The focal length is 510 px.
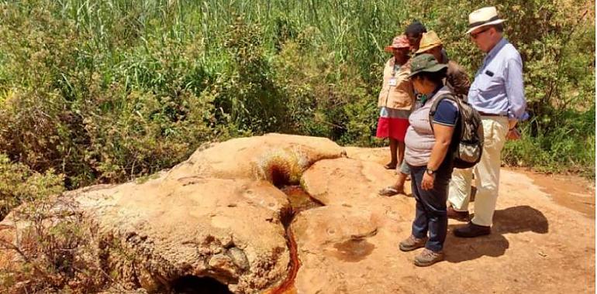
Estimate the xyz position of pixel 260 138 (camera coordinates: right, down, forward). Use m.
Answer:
(-0.35, -0.07, 4.72)

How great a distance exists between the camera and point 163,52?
5789mm

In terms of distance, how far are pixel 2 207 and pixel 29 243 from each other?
840mm

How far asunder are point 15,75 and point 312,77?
10.5 feet

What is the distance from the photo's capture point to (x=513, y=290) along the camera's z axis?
3006mm

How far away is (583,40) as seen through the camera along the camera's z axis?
5.65 m

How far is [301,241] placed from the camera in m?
3.65

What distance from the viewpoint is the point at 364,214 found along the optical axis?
3.87 meters

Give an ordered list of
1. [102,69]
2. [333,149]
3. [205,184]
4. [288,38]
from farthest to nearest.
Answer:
[288,38]
[102,69]
[333,149]
[205,184]

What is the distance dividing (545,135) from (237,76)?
3.55 metres

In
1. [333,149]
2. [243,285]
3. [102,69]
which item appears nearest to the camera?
[243,285]

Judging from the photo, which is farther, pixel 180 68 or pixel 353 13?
pixel 353 13

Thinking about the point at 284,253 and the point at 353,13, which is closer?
the point at 284,253

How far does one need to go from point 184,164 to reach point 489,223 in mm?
2531

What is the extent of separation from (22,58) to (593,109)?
20.2ft

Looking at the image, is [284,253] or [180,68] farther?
[180,68]

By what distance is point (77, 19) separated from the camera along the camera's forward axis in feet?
20.0

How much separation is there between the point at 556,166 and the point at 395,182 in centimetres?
219

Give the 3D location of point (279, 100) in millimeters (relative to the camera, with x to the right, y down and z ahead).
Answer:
(-220, -533, 5930)

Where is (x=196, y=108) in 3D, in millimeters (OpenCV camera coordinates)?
(-1046, -394, 5266)

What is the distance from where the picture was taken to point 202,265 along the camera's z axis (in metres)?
3.28

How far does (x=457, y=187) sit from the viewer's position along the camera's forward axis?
12.4ft

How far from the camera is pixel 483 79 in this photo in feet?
10.7
